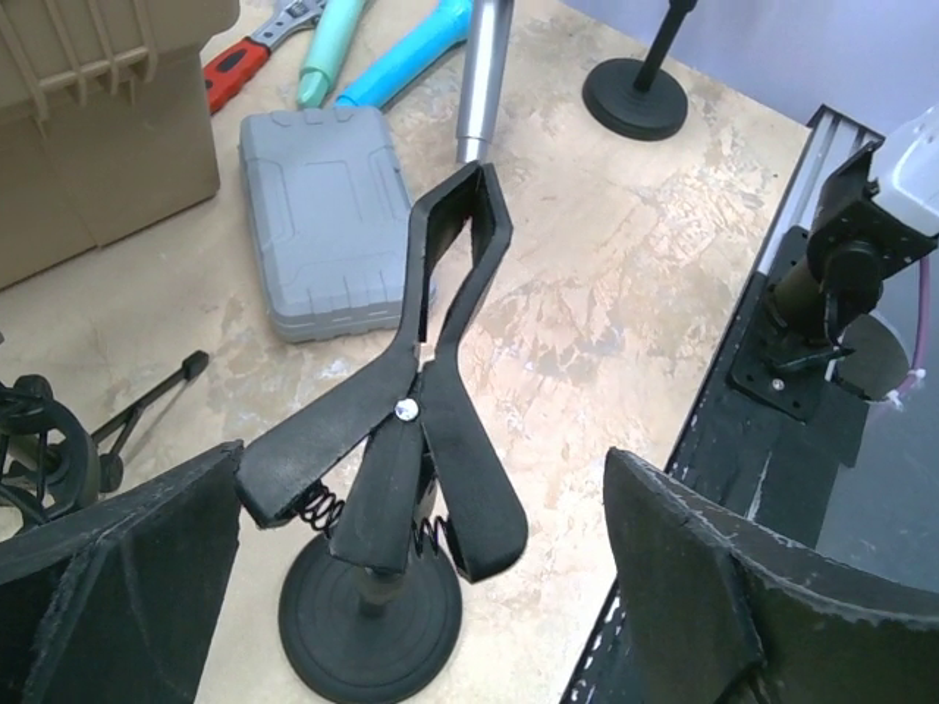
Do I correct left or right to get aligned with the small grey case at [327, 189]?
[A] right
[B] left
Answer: [B]
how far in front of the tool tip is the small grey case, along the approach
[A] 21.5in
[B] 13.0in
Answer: [B]
